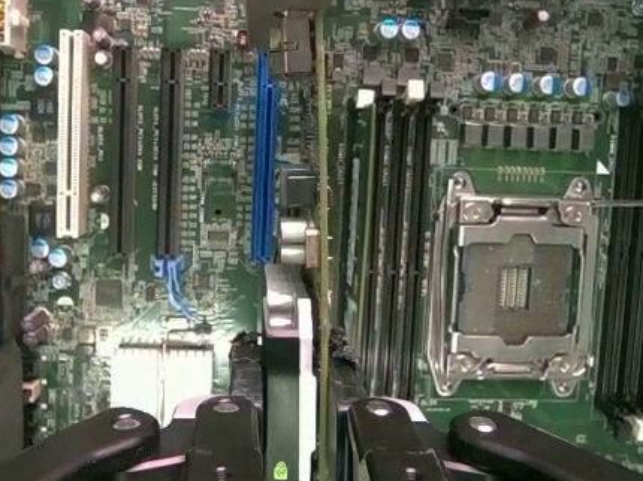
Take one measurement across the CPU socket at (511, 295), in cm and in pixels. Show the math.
Physical size ≈ 8.4 cm
Endpoints: (507, 378), (516, 196)
Size in pixels = √((516 - 507)² + (378 - 196)²) = 182 px
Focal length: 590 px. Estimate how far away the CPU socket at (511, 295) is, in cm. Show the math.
Distance from the camera = focal length · physical size / size in pixels = 590 · 8.4 / 182 = 27.2 cm
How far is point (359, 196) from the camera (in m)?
0.262
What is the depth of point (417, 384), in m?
0.271
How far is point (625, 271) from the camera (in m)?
0.270
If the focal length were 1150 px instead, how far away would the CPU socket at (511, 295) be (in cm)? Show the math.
Distance from the camera = focal length · physical size / size in pixels = 1150 · 8.4 / 182 = 53.1 cm
